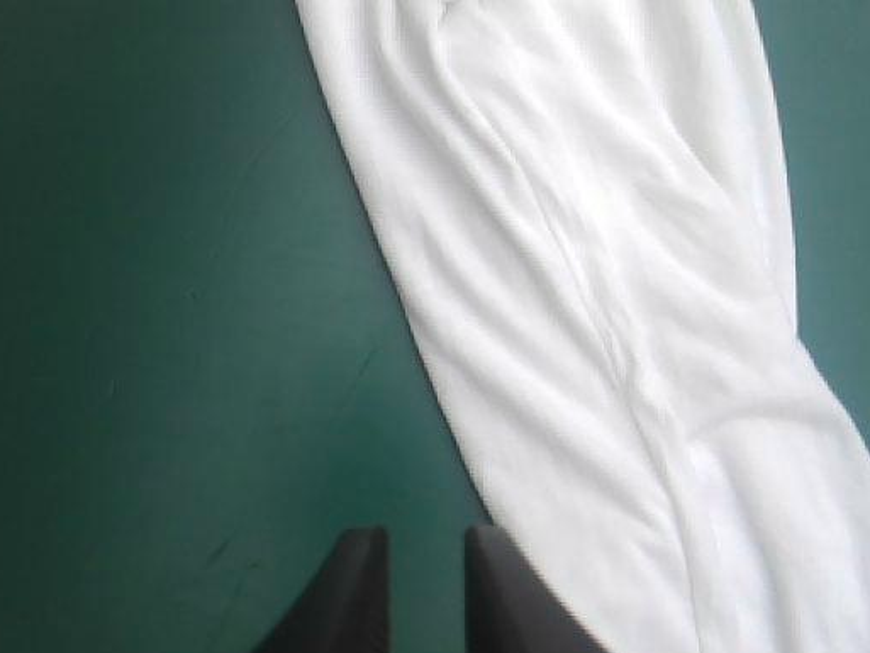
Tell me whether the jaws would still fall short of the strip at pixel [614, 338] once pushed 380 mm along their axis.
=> no
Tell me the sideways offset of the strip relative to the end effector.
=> right: 73 mm
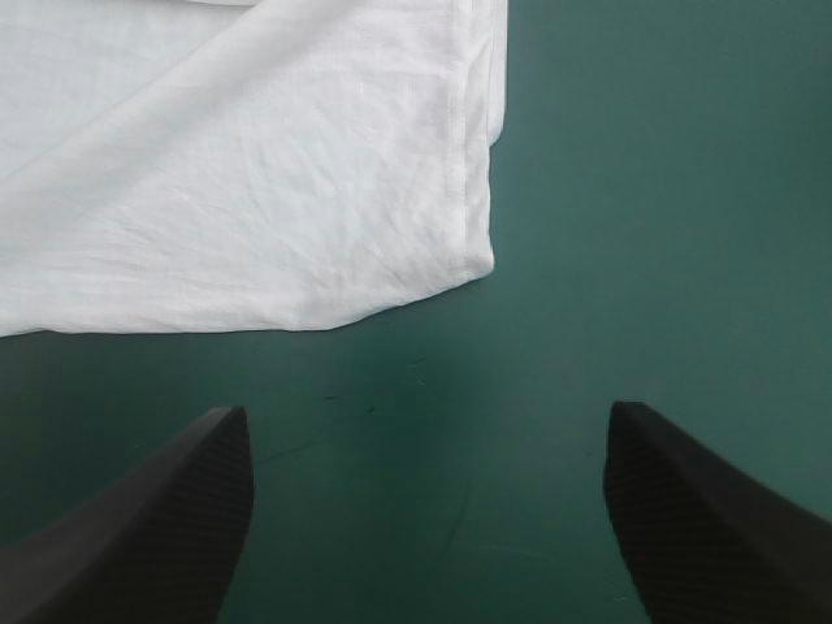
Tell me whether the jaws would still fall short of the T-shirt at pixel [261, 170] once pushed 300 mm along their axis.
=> no
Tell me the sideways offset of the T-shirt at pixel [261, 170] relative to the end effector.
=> left: 73 mm
